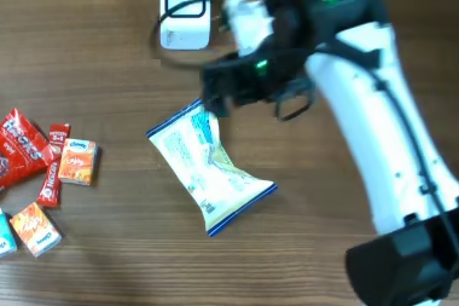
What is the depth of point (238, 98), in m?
0.653
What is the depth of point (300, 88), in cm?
67.8
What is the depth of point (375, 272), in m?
0.499
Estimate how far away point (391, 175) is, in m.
0.462
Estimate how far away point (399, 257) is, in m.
0.446
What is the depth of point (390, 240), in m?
0.451
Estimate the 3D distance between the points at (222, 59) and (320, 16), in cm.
18.6
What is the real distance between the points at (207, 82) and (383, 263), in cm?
30.7
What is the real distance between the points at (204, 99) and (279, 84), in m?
0.121
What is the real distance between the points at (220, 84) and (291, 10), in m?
0.181
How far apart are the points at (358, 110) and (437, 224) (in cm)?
14.0
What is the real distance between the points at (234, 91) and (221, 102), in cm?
2.7
